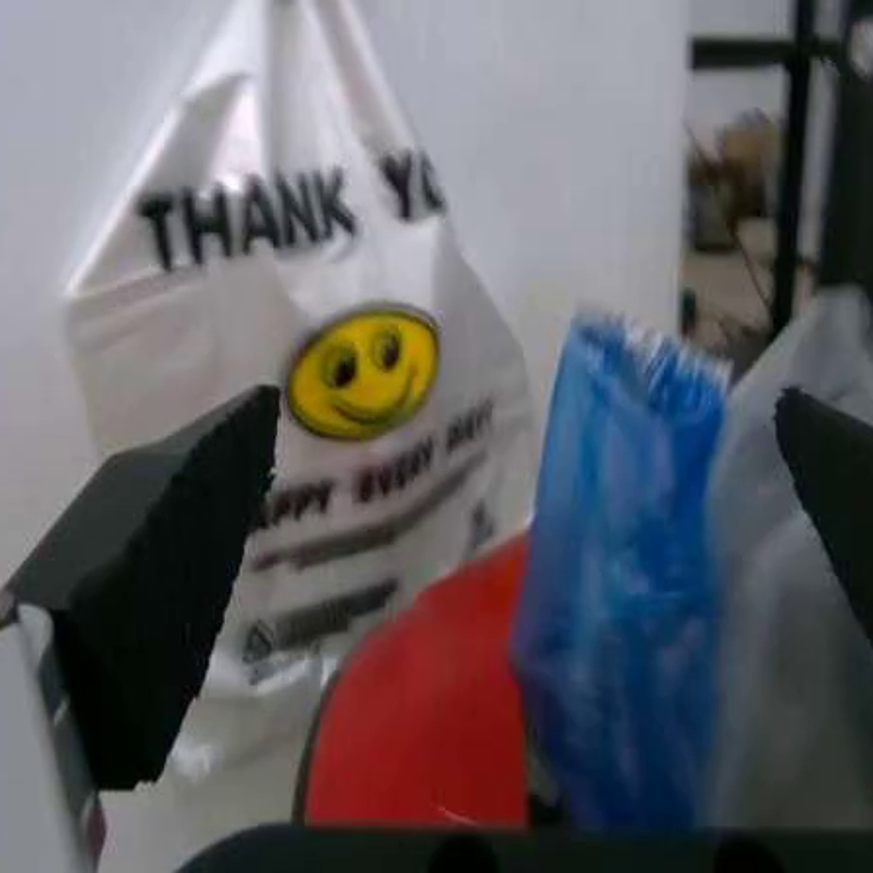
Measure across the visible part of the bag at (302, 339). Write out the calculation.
Physical size ~ 26.8 cm
Endpoints: (84, 396), (485, 293)
Size in the image = sqrt((485 - 84)**2 + (396 - 293)**2) = 414 px
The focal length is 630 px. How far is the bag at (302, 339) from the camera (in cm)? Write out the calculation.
Distance from the camera = focal length * physical size / size in the image = 630 * 26.8 / 414 = 40.8 cm
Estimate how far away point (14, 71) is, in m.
0.311
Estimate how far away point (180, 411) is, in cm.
37.6
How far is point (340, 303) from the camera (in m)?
0.409
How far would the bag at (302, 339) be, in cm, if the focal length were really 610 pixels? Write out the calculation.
Distance from the camera = focal length * physical size / size in the image = 610 * 26.8 / 414 = 39.5 cm
